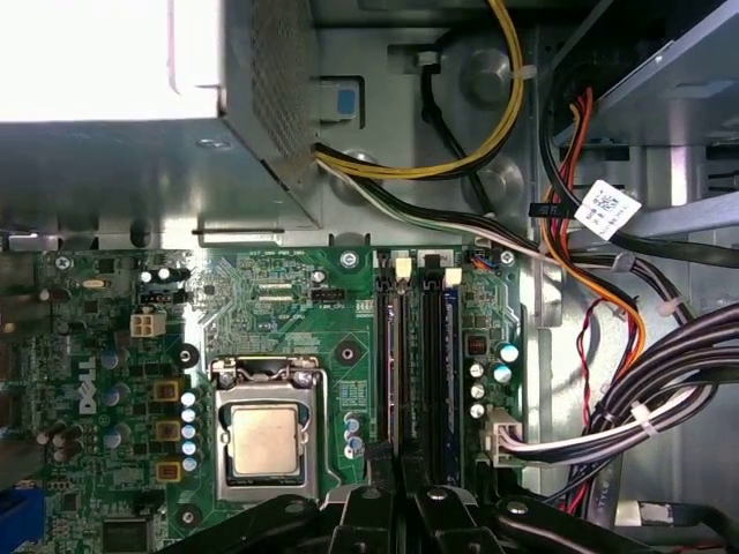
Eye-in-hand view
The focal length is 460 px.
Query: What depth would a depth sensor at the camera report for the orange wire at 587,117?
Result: 17.0 cm
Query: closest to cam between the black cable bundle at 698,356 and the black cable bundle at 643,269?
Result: The black cable bundle at 698,356
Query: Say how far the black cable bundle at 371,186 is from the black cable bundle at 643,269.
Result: 11.5 cm
